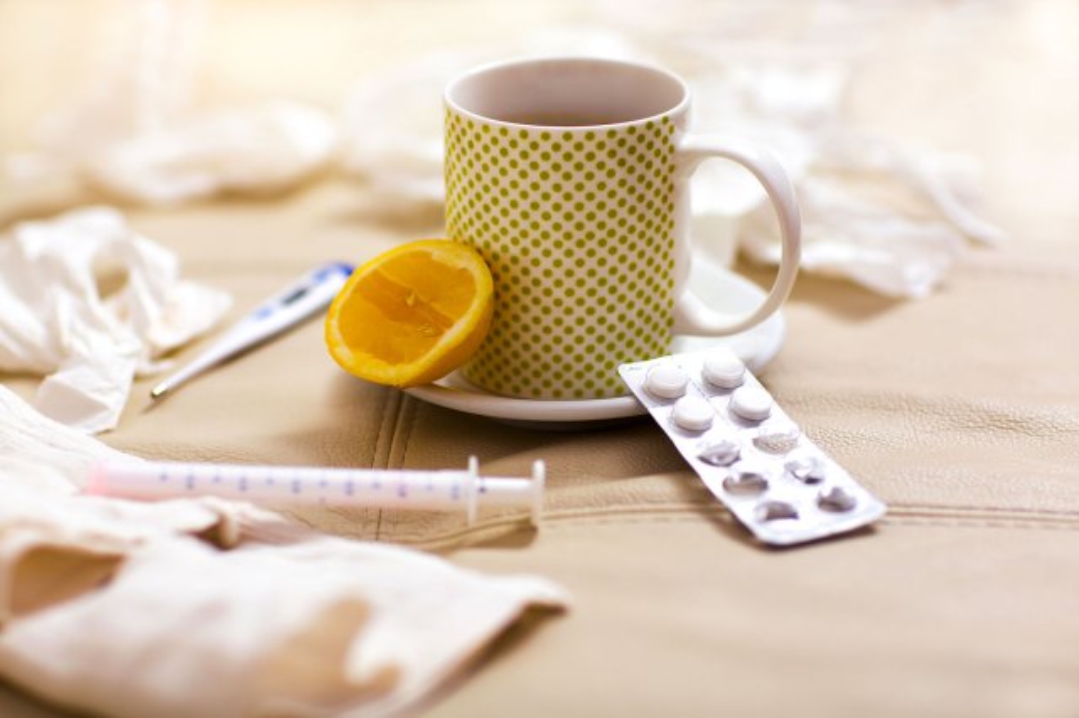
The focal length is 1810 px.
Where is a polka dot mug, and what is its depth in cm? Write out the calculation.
Location: (587, 219)
Edge pixels: (553, 58), (624, 391)
Size in pixels = sqrt((624 - 553)**2 + (391 - 58)**2) = 340 px
Actual size ~ 11.1 cm
Depth = focal length * actual size / size in pixels = 1810 * 11.1 / 340 = 59.1 cm
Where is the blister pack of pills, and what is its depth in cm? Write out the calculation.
Location: (751, 447)
Edge pixels: (633, 363), (855, 528)
Size in pixels = sqrt((855 - 633)**2 + (528 - 363)**2) = 277 px
Actual size ~ 8.5 cm
Depth = focal length * actual size / size in pixels = 1810 * 8.5 / 277 = 55.5 cm
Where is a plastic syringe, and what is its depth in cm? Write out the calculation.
Location: (322, 484)
Edge pixels: (90, 477), (542, 494)
Size in pixels = sqrt((542 - 90)**2 + (494 - 477)**2) = 452 px
Actual size ~ 13.5 cm
Depth = focal length * actual size / size in pixels = 1810 * 13.5 / 452 = 54.1 cm
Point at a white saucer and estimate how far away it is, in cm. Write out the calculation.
Location: (628, 405)
Edge pixels: (418, 398), (779, 314)
Size in pixels = sqrt((779 - 418)**2 + (398 - 314)**2) = 371 px
Actual size ~ 12.6 cm
Depth = focal length * actual size / size in pixels = 1810 * 12.6 / 371 = 61.5 cm
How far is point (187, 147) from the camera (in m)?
0.819
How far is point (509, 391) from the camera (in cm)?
60.3
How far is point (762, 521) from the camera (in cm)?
53.3
